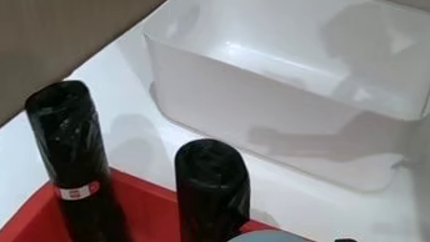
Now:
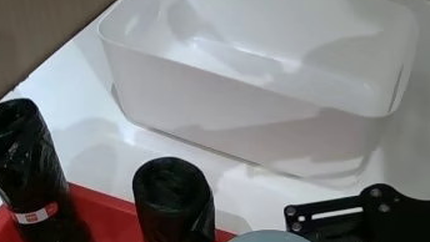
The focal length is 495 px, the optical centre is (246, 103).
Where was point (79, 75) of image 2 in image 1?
[120, 74]
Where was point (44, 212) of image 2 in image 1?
[86, 189]
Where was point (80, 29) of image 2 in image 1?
[122, 32]
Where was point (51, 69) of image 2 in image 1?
[94, 67]
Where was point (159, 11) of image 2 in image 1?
[199, 17]
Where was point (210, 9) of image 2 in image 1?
[248, 17]
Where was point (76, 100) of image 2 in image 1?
[116, 97]
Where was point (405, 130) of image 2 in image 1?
out of view
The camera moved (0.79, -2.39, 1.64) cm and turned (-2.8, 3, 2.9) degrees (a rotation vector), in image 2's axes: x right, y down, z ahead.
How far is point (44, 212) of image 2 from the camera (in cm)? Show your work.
Match in image 1: (86, 189)
Lens distortion: small
Corrected for the turn = (86, 189) rotated by (2.8, -3, -2.9) degrees = (62, 174)
Shift in y = 174 − 212 = -38 px
Pixels from centre = 174 − 103 = 71 px
Depth = (focal length × move down − pixels from centre × move ahead) / shift = (495 × (-2.39) − 71 × 1.64) / (-38) = (-1183.05 − 116.44) / (-38) = -1299.49 / (-38) = 34.2 cm
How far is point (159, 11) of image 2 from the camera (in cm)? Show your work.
Match in image 1: (199, 17)
Lens distortion: small
Corrected for the turn = (199, 17) rotated by (2.8, -3, -2.9) degrees = (167, -6)
Shift in y = -6 − 11 = -17 px
Pixels from centre = -6 − 103 = -109 px
Depth = (focal length × move down − pixels from centre × move ahead) / shift = (495 × (-2.39) − (-109) × 1.64) / (-17) = (-1183.05 − (-178.76)) / (-17) = -1004.29 / (-17) = 59.1 cm
